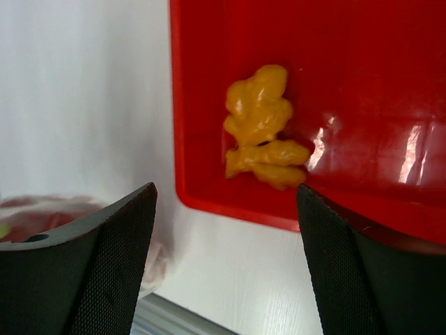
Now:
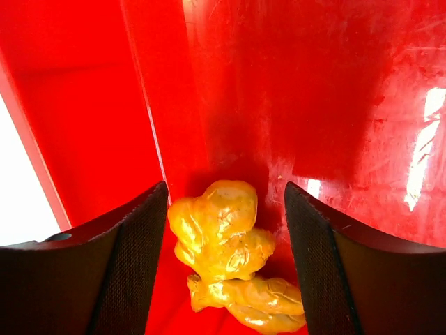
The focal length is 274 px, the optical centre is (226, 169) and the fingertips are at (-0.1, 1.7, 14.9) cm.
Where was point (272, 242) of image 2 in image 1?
[292, 108]
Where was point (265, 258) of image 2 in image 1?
[287, 119]
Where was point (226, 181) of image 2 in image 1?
[268, 65]
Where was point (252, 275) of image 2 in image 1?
[275, 136]
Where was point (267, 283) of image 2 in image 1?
[282, 144]
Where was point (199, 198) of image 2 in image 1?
[249, 81]
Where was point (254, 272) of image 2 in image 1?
[277, 133]
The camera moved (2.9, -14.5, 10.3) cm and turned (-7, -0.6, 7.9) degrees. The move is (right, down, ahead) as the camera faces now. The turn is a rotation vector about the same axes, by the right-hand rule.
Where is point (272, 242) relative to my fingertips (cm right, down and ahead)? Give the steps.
Match in image 1: (292, 108)
Lens distortion: small
Corrected for the turn = (292, 108) rotated by (7, 0.6, -7.9) degrees = (286, 62)
Disparity in y = 62 - 242 = -180 px
Pixels from centre = 62 - 169 = -107 px
Depth = (focal length * move down - pixels from centre * move ahead) / disparity = (274 * (-14.5) - (-107) * 10.3) / (-180) = (-3973 - (-1102.1)) / (-180) = -2870.9 / (-180) = 15.9 cm
Right of the camera = (x - centre x) * depth / focal length = (272 - 226) * 15.9 / 274 = 2.7 cm
Down from the camera = (y - centre y) * depth / focal length = (242 - 169) * 15.9 / 274 = 4.2 cm
Offset = (right, down, depth) - fingertips = (2.7, 4.2, 15.9) - (-0.1, 1.7, 14.9) = (2.8, 2.5, 1.0) cm
Would the fingertips close on that exact spot? no
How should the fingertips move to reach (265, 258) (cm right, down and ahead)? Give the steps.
Match in image 1: (287, 119)
Lens distortion: small
Corrected for the turn = (287, 119) rotated by (7, 0.6, -7.9) degrees = (282, 75)
Disparity in y = 75 - 258 = -183 px
Pixels from centre = 75 - 169 = -94 px
Depth = (focal length * move down - pixels from centre * move ahead) / disparity = (274 * (-14.5) - (-94) * 10.3) / (-183) = (-3973 - (-968.2)) / (-183) = -3004.8 / (-183) = 16.4 cm
Right of the camera = (x - centre x) * depth / focal length = (265 - 226) * 16.4 / 274 = 2.3 cm
Down from the camera = (y - centre y) * depth / focal length = (258 - 169) * 16.4 / 274 = 5.3 cm
Offset = (right, down, depth) - fingertips = (2.3, 5.3, 16.4) - (-0.1, 1.7, 14.9) = (2.4, 3.6, 1.5) cm
Would the fingertips close on that exact spot? no
